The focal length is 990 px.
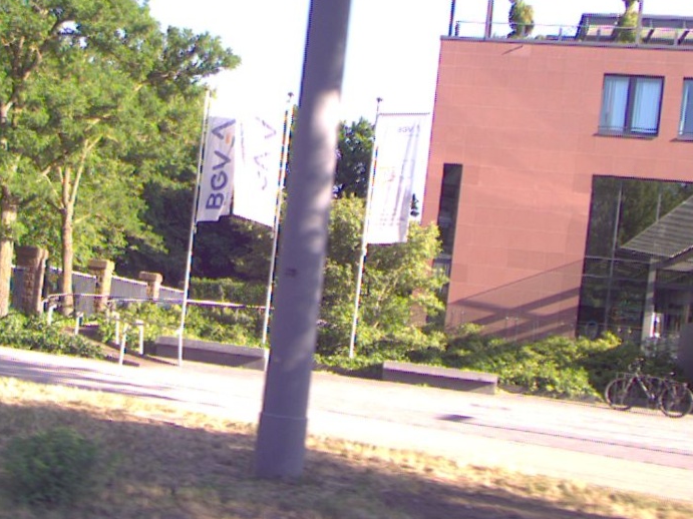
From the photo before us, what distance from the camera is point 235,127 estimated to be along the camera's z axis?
25100mm

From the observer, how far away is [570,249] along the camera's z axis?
39559mm

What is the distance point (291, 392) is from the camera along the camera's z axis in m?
8.10

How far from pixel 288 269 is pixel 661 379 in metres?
20.5

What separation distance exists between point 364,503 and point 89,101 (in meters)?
17.2

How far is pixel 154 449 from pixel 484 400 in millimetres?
12901

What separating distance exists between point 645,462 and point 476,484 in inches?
177

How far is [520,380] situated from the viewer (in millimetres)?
24976

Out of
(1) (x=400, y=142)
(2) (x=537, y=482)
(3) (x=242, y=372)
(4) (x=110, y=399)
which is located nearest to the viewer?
(2) (x=537, y=482)

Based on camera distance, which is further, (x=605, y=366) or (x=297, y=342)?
(x=605, y=366)

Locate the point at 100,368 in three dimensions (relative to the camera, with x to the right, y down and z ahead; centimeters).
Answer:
(-453, 191, 1772)

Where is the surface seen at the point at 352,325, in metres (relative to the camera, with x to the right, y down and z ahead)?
(0.10, 1.54, 24.32)

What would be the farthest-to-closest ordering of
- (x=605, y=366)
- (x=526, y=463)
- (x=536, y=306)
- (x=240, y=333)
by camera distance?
(x=536, y=306) > (x=605, y=366) > (x=240, y=333) > (x=526, y=463)

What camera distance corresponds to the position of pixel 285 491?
25.4ft

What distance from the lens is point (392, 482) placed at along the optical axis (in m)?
8.87

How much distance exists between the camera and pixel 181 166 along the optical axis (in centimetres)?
4884

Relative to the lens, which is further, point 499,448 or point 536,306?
point 536,306

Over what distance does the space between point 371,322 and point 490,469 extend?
51.1ft

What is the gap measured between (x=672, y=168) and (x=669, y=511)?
32041 mm

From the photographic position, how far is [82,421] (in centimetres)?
1020

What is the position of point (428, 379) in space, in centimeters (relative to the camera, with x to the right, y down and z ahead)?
(179, 262, 2267)

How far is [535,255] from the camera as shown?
130 feet

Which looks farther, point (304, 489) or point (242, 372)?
point (242, 372)
